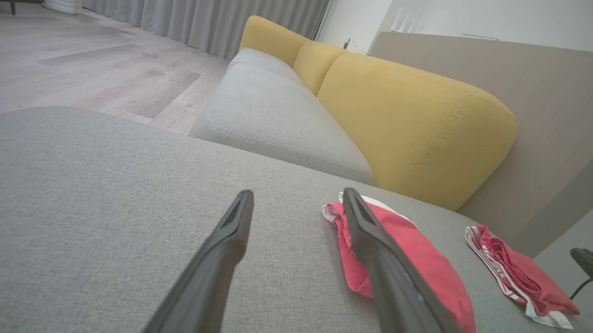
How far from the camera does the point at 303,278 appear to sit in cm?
22.9

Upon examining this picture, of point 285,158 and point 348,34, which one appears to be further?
point 348,34

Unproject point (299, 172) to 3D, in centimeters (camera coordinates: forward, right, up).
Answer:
(43.6, 0.5, 0.8)

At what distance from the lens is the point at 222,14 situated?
9.953 feet

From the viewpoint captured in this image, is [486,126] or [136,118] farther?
[136,118]

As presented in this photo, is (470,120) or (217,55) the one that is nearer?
(470,120)

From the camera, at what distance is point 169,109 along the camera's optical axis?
1278 millimetres

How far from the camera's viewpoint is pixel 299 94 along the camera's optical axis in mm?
1121

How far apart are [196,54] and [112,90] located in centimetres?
192.7

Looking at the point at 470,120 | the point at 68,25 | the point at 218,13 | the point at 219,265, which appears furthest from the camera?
the point at 218,13

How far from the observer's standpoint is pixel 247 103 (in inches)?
27.63

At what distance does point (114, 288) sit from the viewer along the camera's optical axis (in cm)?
16.1

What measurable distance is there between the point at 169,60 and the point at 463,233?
2.593m

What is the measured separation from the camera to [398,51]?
1.385m

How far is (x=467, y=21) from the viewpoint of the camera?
1.264 m

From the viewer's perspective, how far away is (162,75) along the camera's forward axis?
1.707 metres

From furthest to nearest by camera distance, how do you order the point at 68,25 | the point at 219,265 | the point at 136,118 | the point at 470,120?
the point at 68,25
the point at 136,118
the point at 470,120
the point at 219,265

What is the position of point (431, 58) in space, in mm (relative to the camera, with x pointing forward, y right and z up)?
(1112, 677, 598)

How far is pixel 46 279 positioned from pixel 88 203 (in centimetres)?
7.9

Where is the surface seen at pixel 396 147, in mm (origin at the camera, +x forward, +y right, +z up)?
(728, 323, 94)

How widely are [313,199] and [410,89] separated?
0.628 metres

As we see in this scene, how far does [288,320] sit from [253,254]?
2.74 inches

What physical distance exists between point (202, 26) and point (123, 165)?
3.643 meters
